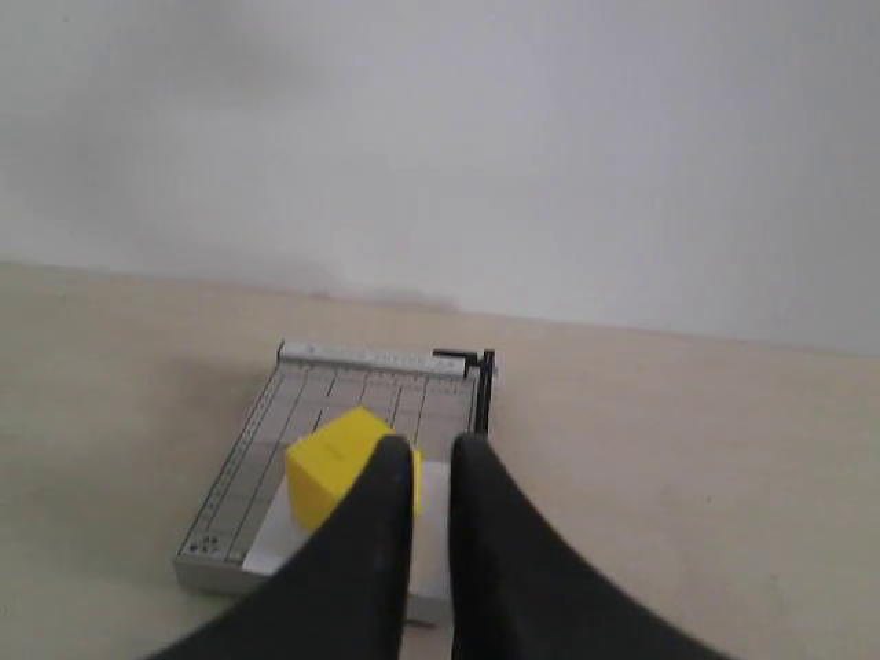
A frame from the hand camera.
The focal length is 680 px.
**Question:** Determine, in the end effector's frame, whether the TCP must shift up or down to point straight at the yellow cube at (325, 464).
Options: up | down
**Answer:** down

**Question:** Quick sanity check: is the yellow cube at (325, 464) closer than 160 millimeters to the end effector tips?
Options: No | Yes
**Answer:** No

